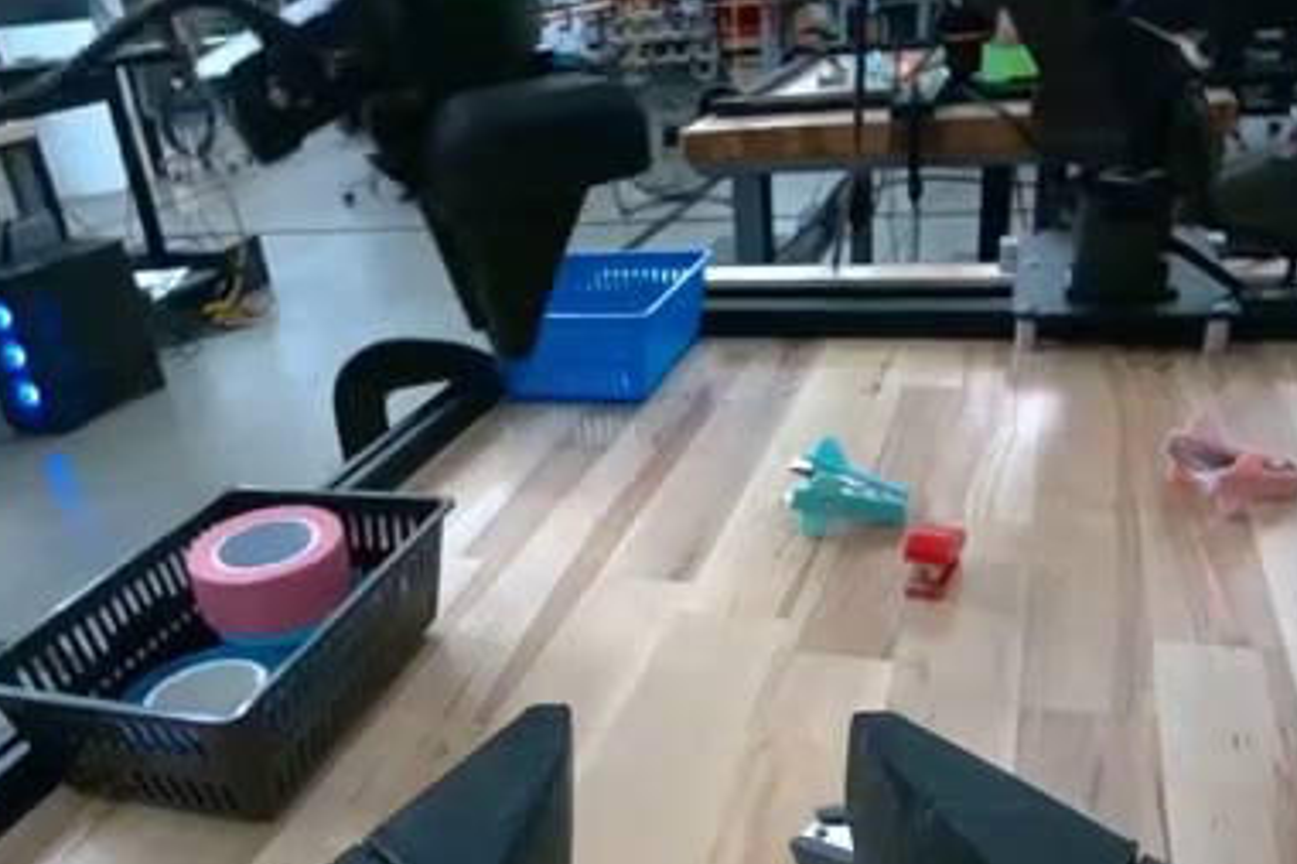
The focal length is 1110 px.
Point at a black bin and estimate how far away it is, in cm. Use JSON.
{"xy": [223, 766], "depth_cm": 35.0}
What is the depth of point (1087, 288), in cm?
68.6
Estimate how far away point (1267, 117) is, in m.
0.66
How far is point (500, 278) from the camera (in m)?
0.40
